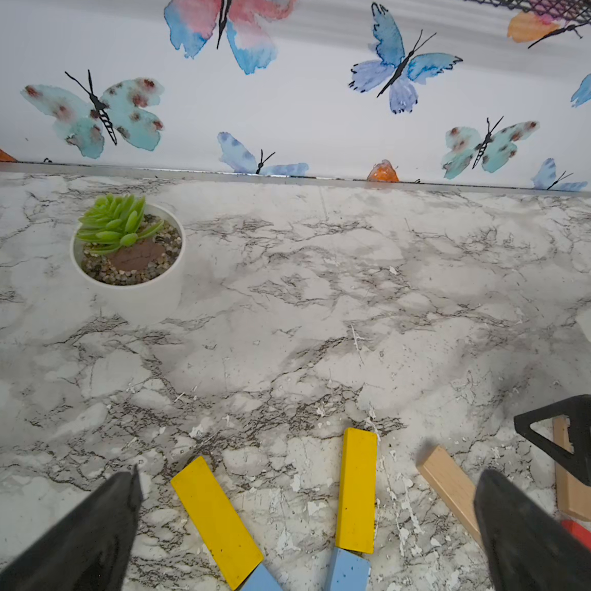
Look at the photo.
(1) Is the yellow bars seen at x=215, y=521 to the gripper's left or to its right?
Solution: Left.
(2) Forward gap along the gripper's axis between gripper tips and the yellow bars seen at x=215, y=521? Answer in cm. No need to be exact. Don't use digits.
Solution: Ten centimetres.
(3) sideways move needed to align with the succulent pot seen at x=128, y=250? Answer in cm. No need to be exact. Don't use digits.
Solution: Fifteen centimetres to the left.
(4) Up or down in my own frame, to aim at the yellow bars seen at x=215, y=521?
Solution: Down.
